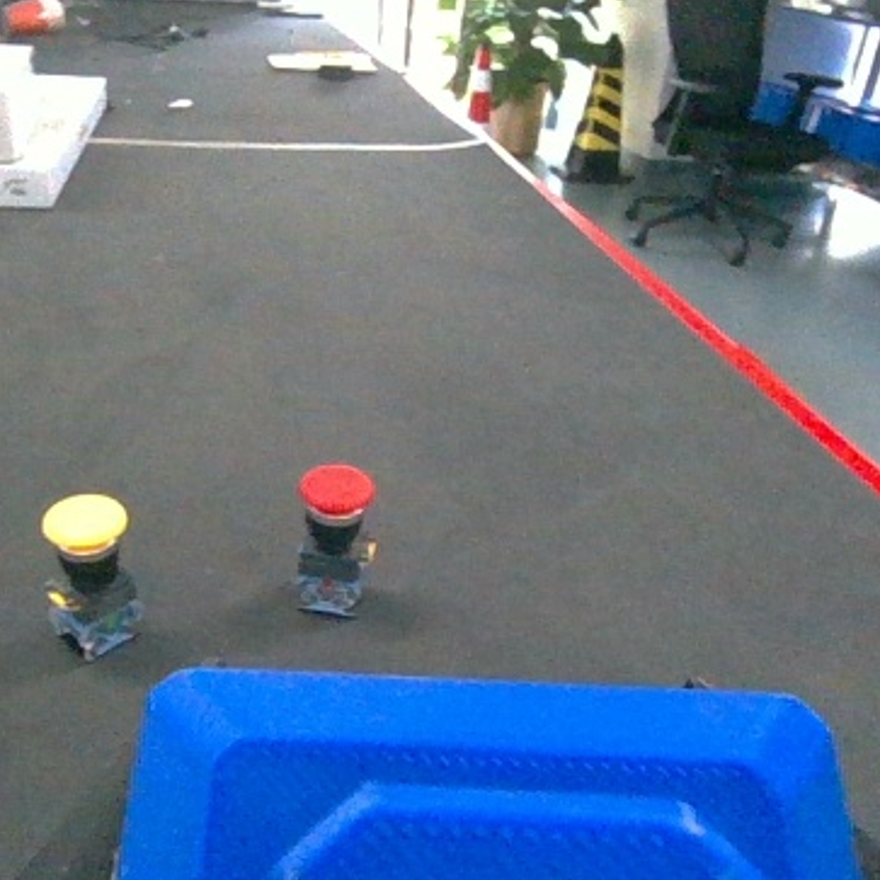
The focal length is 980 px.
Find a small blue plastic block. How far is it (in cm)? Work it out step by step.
Pixel: (374, 864)
Opposite edges: (122, 863), (856, 863)
Size in the image = 856 − 122 = 734 px
Real size ≈ 4.9 cm
Depth = focal length × real size / size in the image = 980 × 4.9 / 734 = 6.5 cm
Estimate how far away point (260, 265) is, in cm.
100.8
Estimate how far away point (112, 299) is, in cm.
90.9
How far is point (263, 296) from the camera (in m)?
0.94
